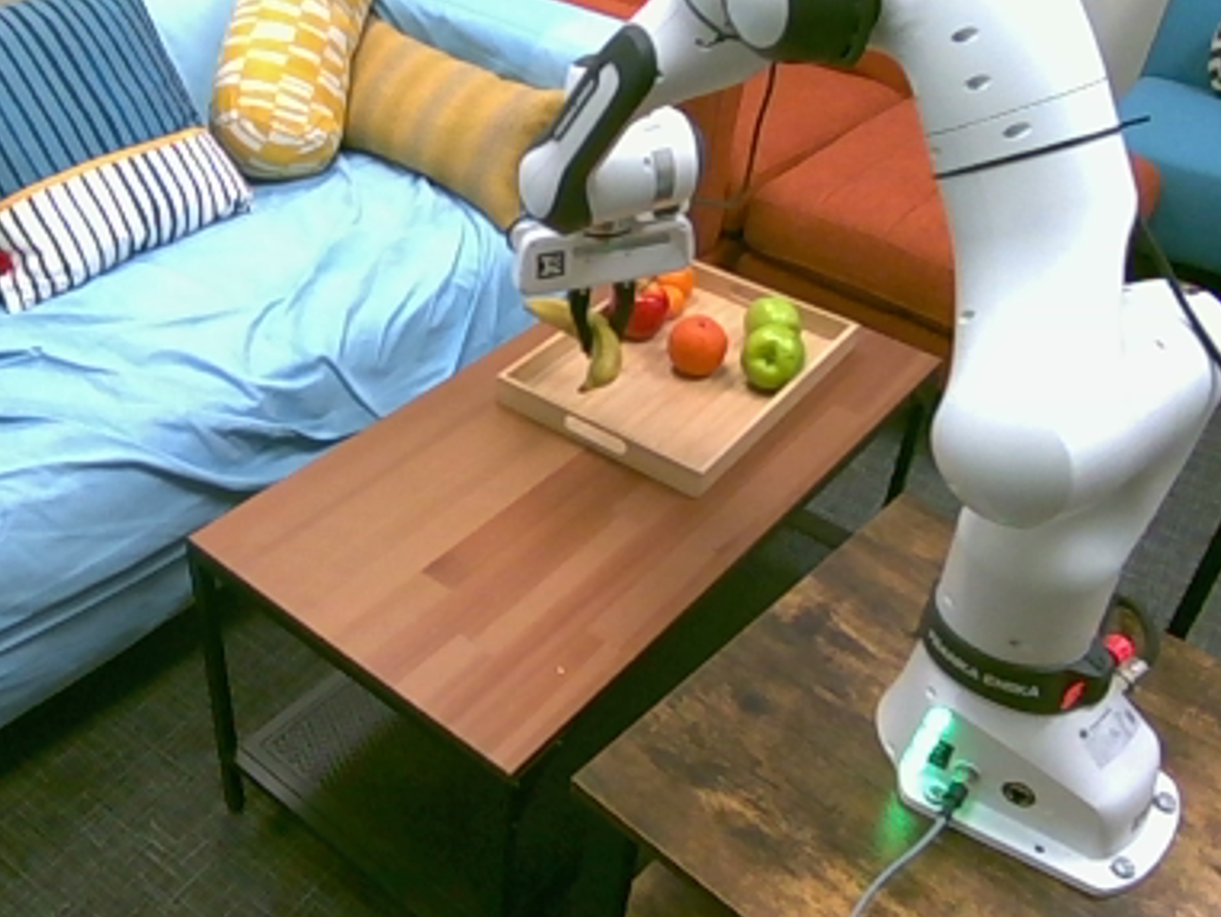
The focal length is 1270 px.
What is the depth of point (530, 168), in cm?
119.4
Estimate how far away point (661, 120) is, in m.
1.203
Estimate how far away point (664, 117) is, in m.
1.206
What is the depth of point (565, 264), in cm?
136.5
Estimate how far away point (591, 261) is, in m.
1.369
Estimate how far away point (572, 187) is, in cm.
115.4
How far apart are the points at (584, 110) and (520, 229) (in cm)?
25.5
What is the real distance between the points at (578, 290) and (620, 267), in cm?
5.1
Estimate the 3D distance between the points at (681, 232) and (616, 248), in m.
0.071
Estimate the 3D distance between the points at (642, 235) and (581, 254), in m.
0.069
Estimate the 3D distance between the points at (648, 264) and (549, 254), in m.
0.115
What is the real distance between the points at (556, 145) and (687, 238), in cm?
27.6
